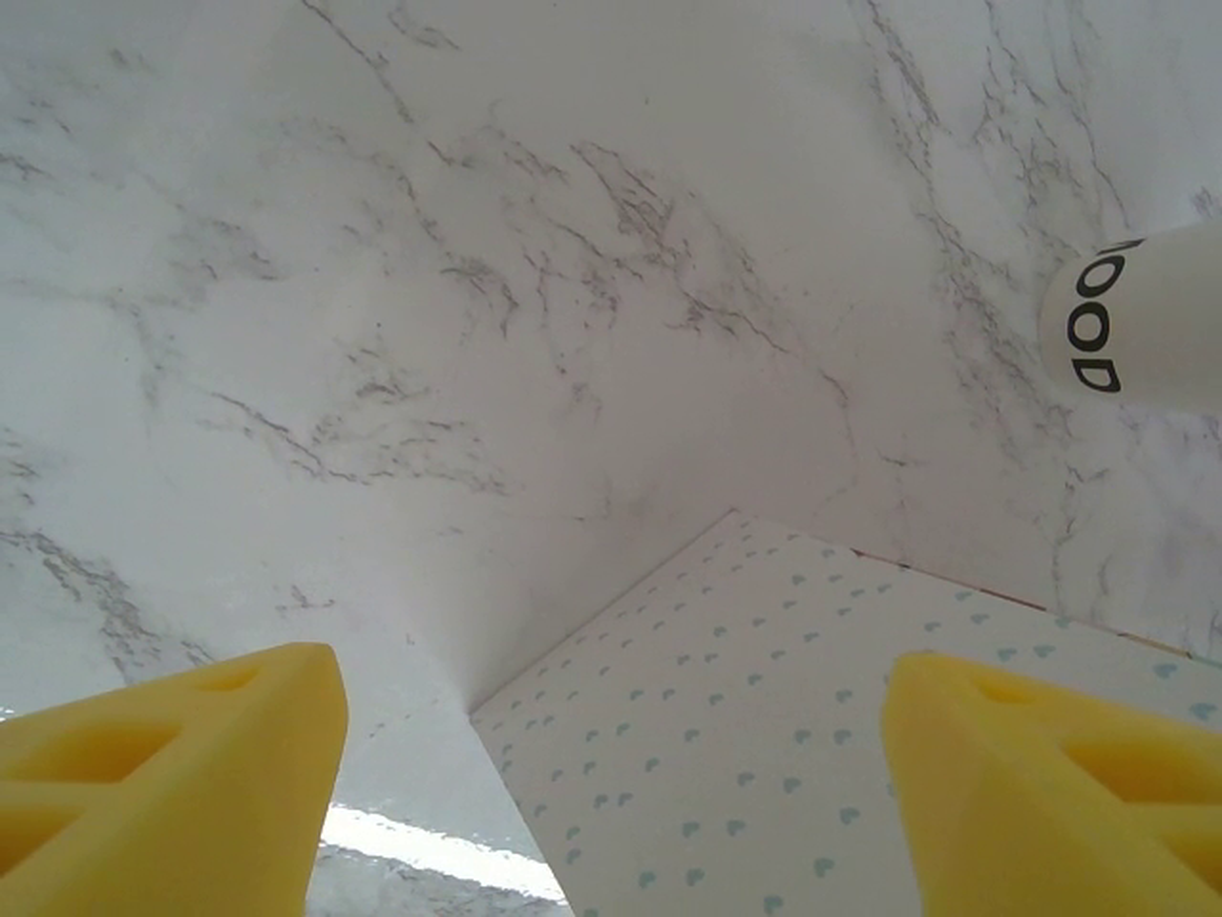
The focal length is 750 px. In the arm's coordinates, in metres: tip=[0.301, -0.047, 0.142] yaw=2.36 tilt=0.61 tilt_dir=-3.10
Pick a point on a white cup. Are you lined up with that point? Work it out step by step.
White cup: at (1146, 316)
Where the gripper would land, going straight down: (420, 526)
Error right in the image ≈ 0.251 m
Error up in the image ≈ 0.069 m
Image right, in the arm's axes = (cos(yaw), sin(yaw)) = (cos(2.36), sin(2.36)) = (-0.710, 0.704)
Image up, in the arm's axes = (-sin(yaw), cos(yaw)) = (-0.704, -0.710)
Move = error right × image right + error up × image up = 0.251 × (-0.710, 0.704) + 0.069 × (-0.704, -0.710) = (-0.227, 0.128) m
New position = tip + move = (0.301, -0.047) + (-0.227, 0.128) = (0.074, 0.081) m
Length of the move = √((-0.227)² + 0.128²) = 0.261 m
Lined up (within 0.02 m)? 0.261 ≥ 0.02, so no
